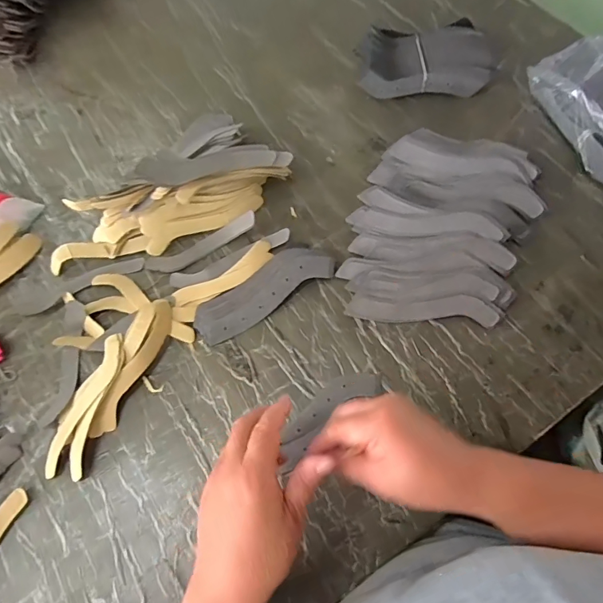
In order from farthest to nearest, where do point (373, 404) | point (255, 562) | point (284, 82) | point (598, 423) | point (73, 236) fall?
point (284, 82), point (73, 236), point (598, 423), point (373, 404), point (255, 562)

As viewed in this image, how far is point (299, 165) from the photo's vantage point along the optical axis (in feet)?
1.797

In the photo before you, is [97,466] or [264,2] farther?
[264,2]

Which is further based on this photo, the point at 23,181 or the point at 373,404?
the point at 23,181

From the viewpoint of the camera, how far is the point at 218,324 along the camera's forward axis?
18.12 inches

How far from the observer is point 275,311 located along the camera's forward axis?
46.8 cm

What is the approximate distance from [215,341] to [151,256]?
141mm

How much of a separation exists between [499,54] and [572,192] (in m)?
0.240

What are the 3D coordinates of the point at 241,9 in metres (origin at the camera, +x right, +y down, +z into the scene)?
(-0.091, -0.450, 0.679)

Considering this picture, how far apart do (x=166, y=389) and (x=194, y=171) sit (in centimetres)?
24.9

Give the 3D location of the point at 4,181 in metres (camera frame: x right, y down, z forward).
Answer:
(-0.392, -0.156, 0.579)

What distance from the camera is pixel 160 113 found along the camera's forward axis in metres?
0.610

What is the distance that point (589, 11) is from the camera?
2.163 ft

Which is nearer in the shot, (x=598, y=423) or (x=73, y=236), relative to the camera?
(x=598, y=423)

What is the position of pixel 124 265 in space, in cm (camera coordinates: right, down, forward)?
(-21.3, -4.2, 51.4)

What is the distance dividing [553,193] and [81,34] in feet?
2.360

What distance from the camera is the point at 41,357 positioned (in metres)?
0.476

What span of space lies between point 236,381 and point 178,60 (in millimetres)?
498

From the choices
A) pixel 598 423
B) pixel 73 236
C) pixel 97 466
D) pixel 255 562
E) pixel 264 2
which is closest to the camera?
pixel 255 562

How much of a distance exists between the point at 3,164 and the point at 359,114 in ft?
1.591

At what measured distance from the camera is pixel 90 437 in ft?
1.398

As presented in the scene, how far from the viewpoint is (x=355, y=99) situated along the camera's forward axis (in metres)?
0.577

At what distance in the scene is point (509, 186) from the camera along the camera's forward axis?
0.472m
